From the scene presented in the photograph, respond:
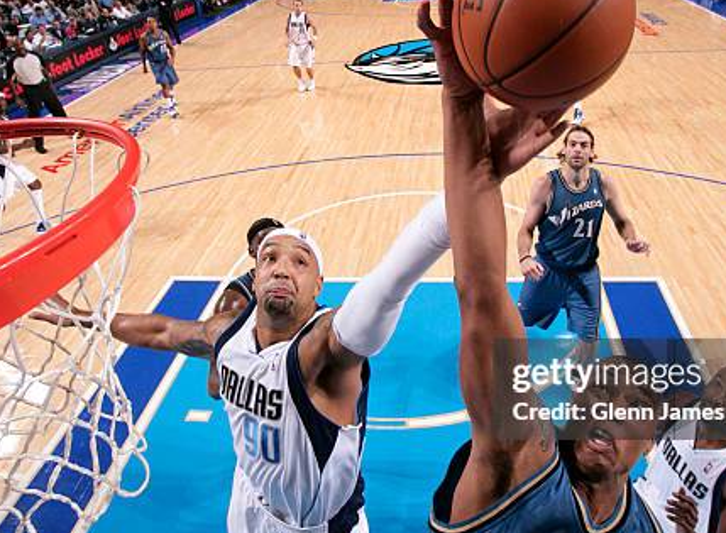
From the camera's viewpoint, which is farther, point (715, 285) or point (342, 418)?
point (715, 285)

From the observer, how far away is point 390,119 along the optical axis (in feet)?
33.4

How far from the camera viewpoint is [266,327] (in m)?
2.57

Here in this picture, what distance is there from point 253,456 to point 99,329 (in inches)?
32.5

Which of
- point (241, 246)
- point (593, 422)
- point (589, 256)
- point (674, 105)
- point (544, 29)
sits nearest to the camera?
point (544, 29)

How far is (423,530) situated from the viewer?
11.9 feet

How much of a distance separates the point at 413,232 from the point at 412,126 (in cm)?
871

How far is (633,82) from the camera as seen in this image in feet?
36.5

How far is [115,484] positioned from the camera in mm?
2872

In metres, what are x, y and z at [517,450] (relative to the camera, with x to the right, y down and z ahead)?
(0.34, 0.41, 1.38)

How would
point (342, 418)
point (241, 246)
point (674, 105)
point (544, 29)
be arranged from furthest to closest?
point (674, 105), point (241, 246), point (342, 418), point (544, 29)

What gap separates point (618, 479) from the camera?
1735mm

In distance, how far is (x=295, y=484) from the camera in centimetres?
253

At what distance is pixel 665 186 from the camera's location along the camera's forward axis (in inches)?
287

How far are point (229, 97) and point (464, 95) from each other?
37.8 ft

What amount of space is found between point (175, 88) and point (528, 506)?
12.9 metres

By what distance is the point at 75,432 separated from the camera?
4.57 meters

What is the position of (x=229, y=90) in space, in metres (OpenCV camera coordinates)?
(-2.58, -3.42, 12.49)

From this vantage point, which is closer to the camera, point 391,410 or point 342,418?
point 342,418

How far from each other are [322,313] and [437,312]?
3.19 meters

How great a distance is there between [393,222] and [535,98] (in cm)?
550

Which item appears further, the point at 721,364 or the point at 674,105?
the point at 674,105

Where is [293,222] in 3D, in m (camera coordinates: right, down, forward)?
(-0.77, -0.49, 7.15)
